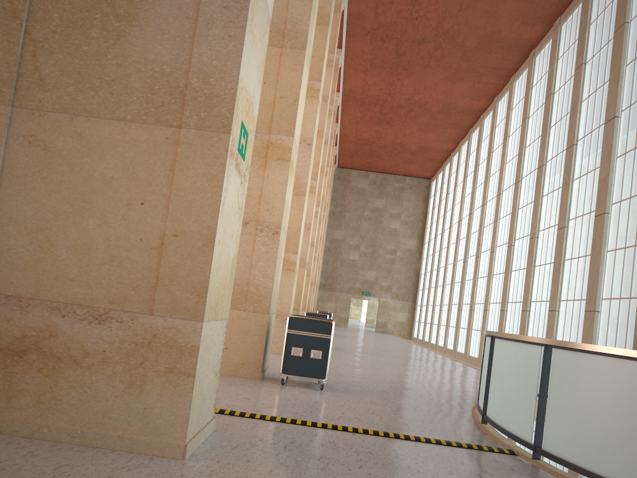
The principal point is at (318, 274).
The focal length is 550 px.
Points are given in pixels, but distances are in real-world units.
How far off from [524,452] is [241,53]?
6.85 meters

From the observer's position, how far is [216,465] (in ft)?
18.9

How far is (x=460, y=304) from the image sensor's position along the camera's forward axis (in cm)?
3929

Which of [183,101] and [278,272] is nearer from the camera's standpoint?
[183,101]

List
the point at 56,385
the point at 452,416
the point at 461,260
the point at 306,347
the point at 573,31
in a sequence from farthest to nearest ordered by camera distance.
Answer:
the point at 461,260
the point at 573,31
the point at 306,347
the point at 452,416
the point at 56,385

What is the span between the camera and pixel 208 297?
5.98m

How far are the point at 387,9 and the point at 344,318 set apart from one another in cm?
3640

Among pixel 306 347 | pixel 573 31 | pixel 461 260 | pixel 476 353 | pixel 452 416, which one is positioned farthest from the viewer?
pixel 461 260

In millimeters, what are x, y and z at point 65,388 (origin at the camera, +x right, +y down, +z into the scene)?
(-2697, 1211, 5872)

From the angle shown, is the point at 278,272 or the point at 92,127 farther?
the point at 278,272

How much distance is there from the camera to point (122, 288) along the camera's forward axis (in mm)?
5959

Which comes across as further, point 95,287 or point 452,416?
point 452,416

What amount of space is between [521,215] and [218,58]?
2573cm

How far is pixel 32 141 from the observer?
6078 millimetres

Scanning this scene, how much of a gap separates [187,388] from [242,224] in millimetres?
7201

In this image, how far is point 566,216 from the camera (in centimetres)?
2282

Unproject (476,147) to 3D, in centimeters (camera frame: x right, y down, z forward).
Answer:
(1183, -955, 4112)

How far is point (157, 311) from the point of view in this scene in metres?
5.90

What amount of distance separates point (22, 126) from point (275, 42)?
8.11 meters

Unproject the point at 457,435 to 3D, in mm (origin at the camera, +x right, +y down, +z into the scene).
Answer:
(2272, 2627, 8994)

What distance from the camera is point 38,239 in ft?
19.7

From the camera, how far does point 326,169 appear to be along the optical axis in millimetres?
39404

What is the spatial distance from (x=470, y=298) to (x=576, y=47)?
1728cm
